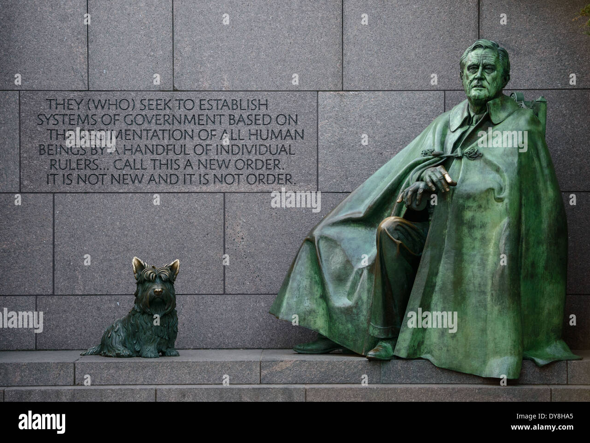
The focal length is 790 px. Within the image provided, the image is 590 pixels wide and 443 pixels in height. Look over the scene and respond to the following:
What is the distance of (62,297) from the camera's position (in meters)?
8.77

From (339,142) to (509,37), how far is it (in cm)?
225

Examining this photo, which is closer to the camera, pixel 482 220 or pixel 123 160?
pixel 482 220

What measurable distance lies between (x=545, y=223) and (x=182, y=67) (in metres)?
4.32

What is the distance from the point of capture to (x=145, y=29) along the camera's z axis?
29.3 feet

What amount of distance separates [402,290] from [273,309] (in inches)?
51.6

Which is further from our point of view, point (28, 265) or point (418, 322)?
point (28, 265)

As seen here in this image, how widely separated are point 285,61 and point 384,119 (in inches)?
51.1

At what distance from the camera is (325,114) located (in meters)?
8.90

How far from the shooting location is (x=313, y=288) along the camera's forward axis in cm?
769

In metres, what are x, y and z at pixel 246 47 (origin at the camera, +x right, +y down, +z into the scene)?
(-0.55, -1.96, 8.93)

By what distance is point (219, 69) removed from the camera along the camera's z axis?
8.92m

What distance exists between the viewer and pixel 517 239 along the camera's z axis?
22.8 feet

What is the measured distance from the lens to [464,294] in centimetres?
698

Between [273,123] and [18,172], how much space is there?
289cm

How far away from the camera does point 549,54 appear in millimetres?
8887

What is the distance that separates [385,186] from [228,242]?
2.08m

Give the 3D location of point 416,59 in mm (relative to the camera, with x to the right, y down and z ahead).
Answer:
(1374, -1831, 8920)

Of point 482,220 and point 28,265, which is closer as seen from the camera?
point 482,220

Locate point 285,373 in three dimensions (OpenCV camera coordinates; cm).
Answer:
(-9, 139, 723)

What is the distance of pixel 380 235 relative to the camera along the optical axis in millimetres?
7120
